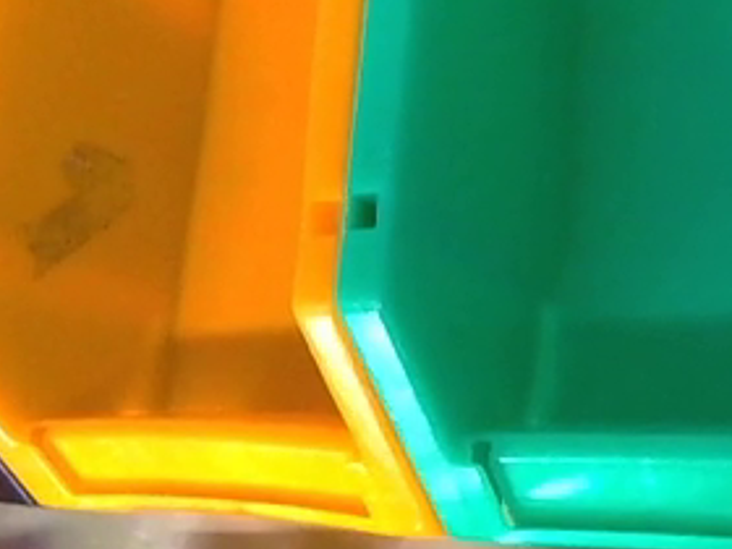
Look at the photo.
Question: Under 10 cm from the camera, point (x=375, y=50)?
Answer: no

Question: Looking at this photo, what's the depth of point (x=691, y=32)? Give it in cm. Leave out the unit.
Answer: 23.7

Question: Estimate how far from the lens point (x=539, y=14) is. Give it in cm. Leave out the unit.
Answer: 24.7

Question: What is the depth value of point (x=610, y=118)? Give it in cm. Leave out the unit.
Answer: 24.4

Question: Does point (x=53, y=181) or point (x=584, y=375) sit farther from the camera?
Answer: point (x=53, y=181)

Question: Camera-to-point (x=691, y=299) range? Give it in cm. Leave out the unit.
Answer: 22.4

